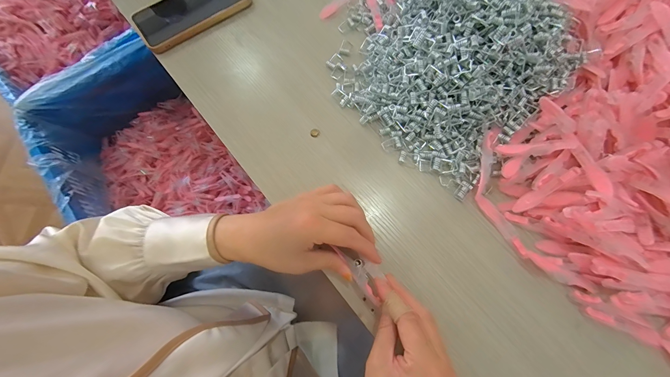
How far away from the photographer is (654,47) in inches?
12.43

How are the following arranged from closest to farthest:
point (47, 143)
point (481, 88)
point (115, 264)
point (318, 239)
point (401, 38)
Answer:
point (318, 239) → point (115, 264) → point (481, 88) → point (401, 38) → point (47, 143)

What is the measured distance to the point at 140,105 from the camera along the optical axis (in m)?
0.921

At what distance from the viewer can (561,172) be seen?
0.997 feet

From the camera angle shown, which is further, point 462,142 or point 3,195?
point 3,195

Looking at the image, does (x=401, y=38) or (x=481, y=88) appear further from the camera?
(x=401, y=38)

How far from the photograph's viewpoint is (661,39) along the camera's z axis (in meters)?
0.314

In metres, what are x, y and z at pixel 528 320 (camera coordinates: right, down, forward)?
(0.193, 0.132, 0.285)

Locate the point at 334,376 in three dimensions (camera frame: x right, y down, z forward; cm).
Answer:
(-0.1, 28.1, 42.5)

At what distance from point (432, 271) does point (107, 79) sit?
3.205 feet

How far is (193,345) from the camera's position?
232 mm

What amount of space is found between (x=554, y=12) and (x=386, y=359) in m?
0.404

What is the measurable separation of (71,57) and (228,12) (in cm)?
75.0

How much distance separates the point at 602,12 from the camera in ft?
1.146

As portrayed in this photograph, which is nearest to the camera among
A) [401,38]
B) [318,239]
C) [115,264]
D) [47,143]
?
[318,239]

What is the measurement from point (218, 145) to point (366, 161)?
67.0cm

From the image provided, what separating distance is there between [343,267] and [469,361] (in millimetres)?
148

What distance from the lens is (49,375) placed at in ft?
0.538

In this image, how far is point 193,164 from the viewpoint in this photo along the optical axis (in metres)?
0.869

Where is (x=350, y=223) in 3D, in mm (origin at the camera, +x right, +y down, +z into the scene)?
(15, 34, 274)

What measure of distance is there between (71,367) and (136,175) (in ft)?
2.711

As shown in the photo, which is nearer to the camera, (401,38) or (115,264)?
(115,264)

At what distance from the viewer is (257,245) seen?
0.265 m
